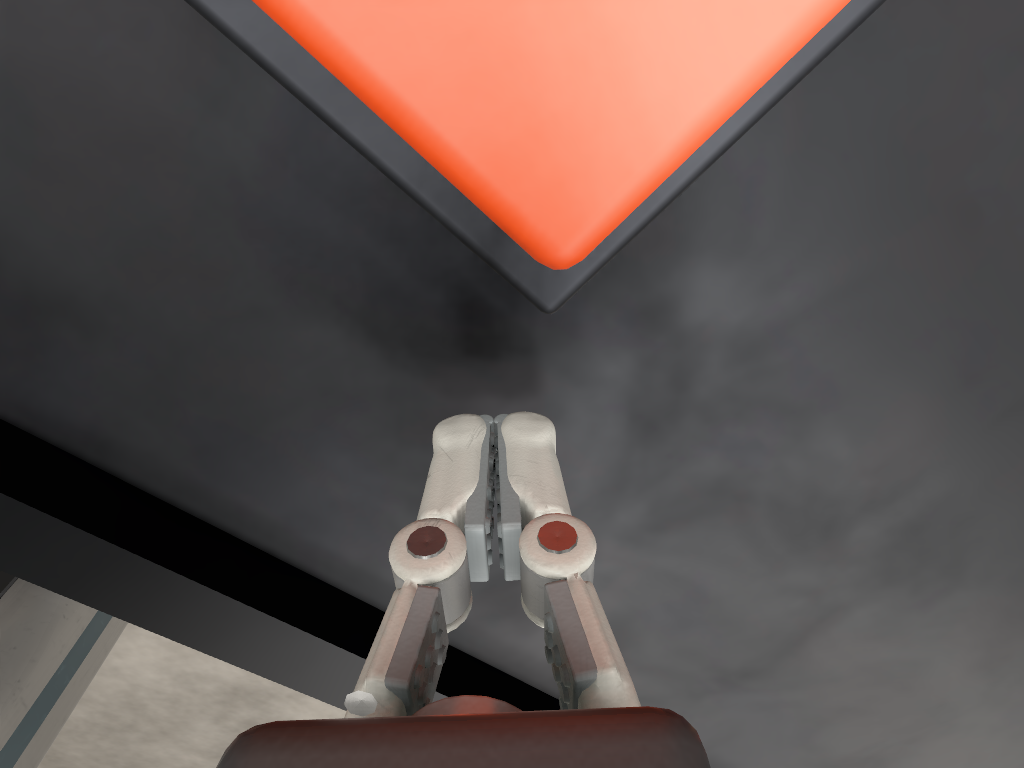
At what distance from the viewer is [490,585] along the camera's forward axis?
0.184m

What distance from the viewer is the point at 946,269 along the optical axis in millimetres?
127

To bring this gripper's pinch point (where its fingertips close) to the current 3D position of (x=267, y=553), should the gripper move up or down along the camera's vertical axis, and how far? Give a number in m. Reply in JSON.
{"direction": "down", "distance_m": 0.035}

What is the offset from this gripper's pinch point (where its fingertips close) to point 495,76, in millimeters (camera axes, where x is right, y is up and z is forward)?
(1, 60, -44)

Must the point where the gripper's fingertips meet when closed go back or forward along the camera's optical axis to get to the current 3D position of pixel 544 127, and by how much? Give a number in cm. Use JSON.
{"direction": "back", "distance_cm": 4.0}

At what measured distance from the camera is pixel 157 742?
1.950 meters

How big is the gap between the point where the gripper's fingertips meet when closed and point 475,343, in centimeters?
3.3

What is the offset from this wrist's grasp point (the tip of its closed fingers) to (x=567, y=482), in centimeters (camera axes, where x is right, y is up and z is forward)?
(2.0, -1.0, 4.2)

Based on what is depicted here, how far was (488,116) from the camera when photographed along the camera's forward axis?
0.077 m

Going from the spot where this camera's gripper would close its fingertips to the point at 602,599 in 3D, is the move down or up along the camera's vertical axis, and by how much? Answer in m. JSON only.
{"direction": "down", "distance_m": 0.055}

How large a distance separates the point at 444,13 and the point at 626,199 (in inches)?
1.39

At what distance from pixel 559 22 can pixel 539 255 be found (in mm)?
32

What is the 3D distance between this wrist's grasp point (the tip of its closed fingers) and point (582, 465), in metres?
0.045

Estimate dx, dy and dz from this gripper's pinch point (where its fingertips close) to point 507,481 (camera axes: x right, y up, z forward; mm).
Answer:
(3, 0, -14)

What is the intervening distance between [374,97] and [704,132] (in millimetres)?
47

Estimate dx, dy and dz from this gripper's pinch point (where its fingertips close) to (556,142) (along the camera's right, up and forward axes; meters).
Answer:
(0.010, 0.053, -0.039)

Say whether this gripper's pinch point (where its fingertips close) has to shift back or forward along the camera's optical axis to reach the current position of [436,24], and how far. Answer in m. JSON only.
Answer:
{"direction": "back", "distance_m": 0.047}

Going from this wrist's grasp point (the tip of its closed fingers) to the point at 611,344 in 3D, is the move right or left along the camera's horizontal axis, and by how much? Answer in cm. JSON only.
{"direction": "right", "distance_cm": 2.8}

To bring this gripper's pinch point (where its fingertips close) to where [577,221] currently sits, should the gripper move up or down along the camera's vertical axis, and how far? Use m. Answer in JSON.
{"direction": "up", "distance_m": 0.044}

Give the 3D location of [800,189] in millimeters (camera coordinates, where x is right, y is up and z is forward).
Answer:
(61, 41, 117)
